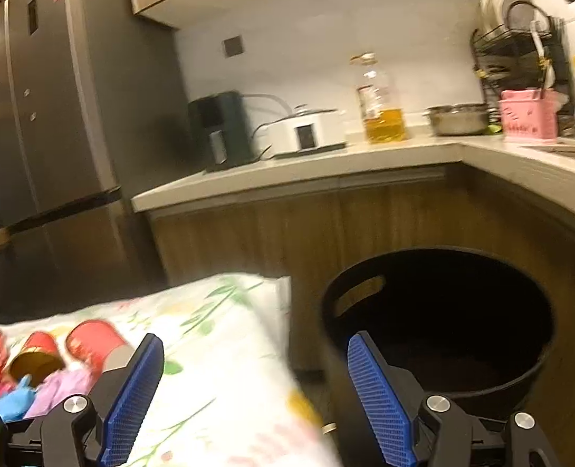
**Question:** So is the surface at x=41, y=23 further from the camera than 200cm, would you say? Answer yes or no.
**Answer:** no

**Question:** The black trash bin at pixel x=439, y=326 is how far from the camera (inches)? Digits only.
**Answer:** 14.3

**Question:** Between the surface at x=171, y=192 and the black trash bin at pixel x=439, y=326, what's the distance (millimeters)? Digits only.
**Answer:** 826

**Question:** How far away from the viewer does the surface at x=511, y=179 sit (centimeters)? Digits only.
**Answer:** 45.5

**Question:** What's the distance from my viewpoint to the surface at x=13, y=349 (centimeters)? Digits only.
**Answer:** 39.3

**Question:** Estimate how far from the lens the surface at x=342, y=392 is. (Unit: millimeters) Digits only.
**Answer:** 226

